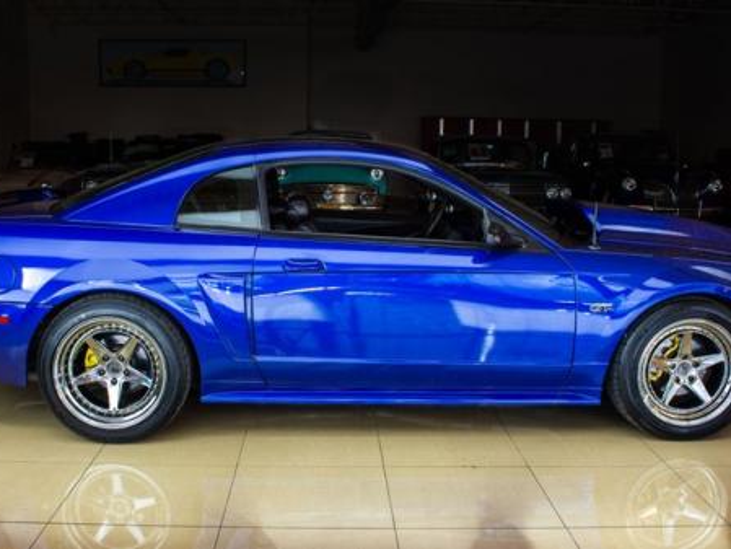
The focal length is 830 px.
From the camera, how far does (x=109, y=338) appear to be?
387 centimetres

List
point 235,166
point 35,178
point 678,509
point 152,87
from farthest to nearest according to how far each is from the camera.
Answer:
point 152,87 > point 35,178 > point 235,166 > point 678,509

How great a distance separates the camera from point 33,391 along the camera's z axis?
184 inches

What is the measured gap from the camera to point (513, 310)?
3766mm

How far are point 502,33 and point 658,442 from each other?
18781 mm

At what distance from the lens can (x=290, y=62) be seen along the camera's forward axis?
835 inches

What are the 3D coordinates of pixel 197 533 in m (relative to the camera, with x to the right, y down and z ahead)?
(-0.61, 0.95, 3.05)

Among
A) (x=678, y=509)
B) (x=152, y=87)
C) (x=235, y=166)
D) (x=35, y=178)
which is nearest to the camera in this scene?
(x=678, y=509)

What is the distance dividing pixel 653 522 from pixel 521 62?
19.6 metres

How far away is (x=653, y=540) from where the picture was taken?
120 inches

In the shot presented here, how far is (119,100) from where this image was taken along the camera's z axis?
21113 mm

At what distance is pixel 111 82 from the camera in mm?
20992

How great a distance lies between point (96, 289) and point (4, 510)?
1.02 m

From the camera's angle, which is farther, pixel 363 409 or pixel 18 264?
pixel 363 409

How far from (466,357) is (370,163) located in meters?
1.01

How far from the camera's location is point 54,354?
3796 millimetres

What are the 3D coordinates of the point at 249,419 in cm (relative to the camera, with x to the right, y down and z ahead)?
(-59, 75, 429)

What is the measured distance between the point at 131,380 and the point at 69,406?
31cm

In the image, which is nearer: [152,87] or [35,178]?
[35,178]

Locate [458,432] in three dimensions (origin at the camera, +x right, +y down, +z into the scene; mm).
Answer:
(465, 791, 4142)

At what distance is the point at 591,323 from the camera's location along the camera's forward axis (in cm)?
380

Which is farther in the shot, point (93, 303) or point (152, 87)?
point (152, 87)

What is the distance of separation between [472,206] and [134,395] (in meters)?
1.82
